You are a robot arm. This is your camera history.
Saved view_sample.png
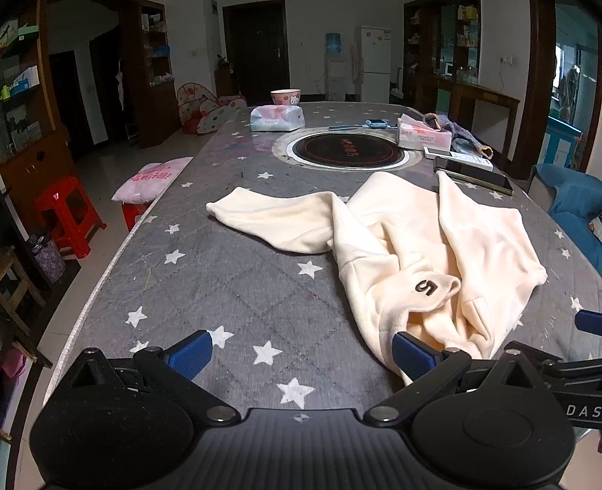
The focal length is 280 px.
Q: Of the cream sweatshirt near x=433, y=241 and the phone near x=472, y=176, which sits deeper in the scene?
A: Probably the phone.
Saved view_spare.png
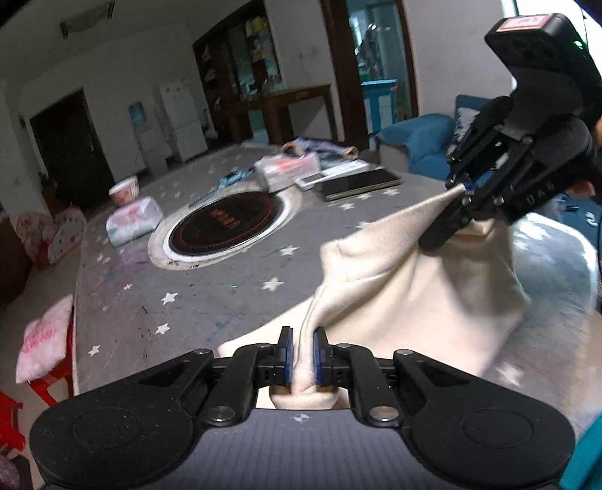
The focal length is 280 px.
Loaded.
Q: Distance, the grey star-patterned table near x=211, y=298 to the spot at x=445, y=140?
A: Best guess: 167.5cm.
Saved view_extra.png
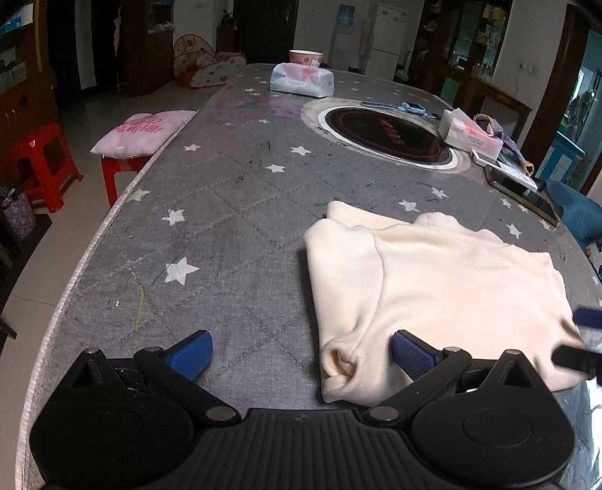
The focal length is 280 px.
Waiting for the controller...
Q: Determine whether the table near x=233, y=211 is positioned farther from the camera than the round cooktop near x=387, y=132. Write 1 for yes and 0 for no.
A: 0
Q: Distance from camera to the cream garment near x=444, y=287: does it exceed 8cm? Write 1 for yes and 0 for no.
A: 1
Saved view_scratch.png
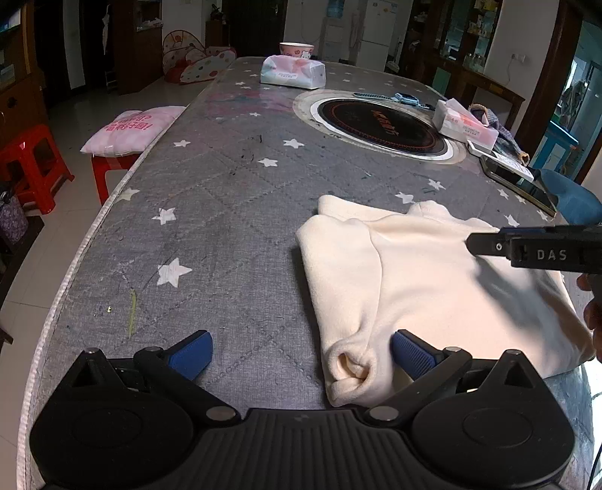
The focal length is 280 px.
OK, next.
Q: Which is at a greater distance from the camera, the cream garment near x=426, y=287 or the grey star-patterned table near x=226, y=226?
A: The grey star-patterned table, by depth.
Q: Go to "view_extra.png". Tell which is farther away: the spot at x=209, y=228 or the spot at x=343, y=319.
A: That's the spot at x=209, y=228.
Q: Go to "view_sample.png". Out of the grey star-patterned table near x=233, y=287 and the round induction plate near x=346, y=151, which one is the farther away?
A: The more distant is the round induction plate.
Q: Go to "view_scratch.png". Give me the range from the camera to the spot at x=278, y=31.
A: 319.8cm or so.
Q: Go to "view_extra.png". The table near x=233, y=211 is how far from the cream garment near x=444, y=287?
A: I'd say 18.2cm.
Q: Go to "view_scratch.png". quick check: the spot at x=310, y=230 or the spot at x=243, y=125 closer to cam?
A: The spot at x=310, y=230 is nearer.
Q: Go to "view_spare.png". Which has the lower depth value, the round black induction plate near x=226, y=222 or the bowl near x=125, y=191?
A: The round black induction plate.
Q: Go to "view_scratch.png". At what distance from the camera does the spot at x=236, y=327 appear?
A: The depth is 16.1cm.
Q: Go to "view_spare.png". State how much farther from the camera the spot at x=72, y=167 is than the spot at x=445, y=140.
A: About 158.7cm.
